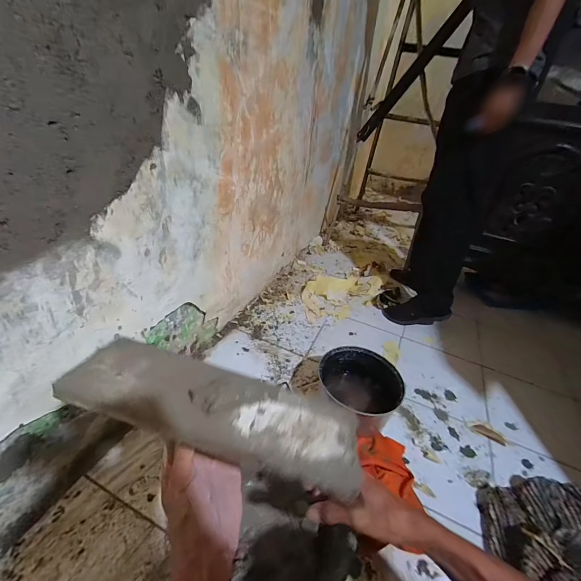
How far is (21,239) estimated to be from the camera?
43.0cm

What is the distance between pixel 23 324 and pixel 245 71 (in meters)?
0.743

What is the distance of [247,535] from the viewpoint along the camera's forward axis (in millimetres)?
562

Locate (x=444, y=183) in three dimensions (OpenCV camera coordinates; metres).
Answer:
(0.654, -0.456, 1.278)

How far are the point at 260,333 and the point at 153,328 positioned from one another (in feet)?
1.462

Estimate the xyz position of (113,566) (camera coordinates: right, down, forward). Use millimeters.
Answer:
(-337, 526, 572)

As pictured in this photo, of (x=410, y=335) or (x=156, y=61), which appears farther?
(x=410, y=335)

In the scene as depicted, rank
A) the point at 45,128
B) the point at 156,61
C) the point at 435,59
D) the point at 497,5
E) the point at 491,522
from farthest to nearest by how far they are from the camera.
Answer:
1. the point at 435,59
2. the point at 497,5
3. the point at 491,522
4. the point at 156,61
5. the point at 45,128

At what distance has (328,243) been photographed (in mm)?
1867

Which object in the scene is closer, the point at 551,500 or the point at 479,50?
the point at 551,500

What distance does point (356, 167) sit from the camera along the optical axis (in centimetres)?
225.3

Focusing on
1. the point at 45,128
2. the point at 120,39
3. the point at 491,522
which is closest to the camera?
the point at 45,128

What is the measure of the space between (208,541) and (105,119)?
0.601 m

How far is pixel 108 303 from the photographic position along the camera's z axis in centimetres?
61.4

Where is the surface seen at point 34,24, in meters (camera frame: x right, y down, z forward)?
(-0.320, -0.332, 0.375)

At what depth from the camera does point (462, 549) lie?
1.190ft

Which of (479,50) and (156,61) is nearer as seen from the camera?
(156,61)

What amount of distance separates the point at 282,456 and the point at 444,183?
1334mm

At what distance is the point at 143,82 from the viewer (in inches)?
20.70

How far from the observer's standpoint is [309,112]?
1.193 meters

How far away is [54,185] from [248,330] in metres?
0.801

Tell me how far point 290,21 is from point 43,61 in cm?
75.5

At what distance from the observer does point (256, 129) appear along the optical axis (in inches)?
35.44
